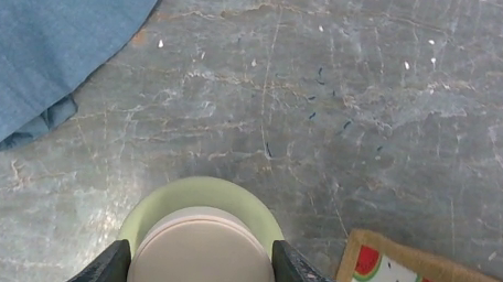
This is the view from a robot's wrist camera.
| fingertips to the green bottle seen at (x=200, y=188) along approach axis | 2.6cm |
